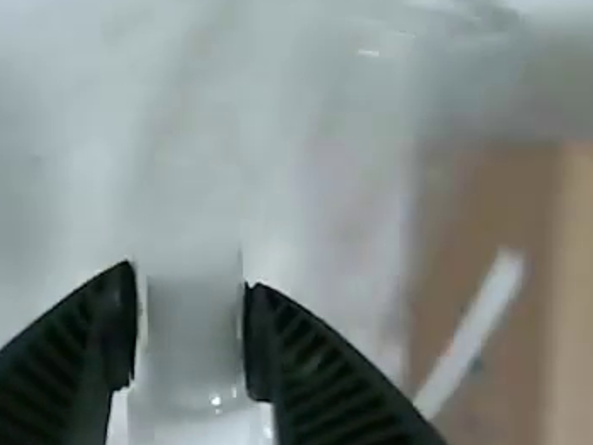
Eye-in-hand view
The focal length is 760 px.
What is the Euclidean distance between the surface at (x=386, y=425) and the surface at (x=372, y=84)?
107 mm
What is the Euclidean distance between the surface at (x=308, y=360) and the surface at (x=41, y=153)?
81 mm
What is the Euclidean distance between the surface at (x=231, y=192) and the surface at (x=519, y=99)?
82 mm
Check whether the surface at (x=41, y=153) lies at a greater depth than the surface at (x=386, y=425).
yes
I need to know: is the surface at (x=308, y=360) over 92 mm from the camera?
yes
I need to know: is the surface at (x=372, y=84) over 400 mm from the camera?
no
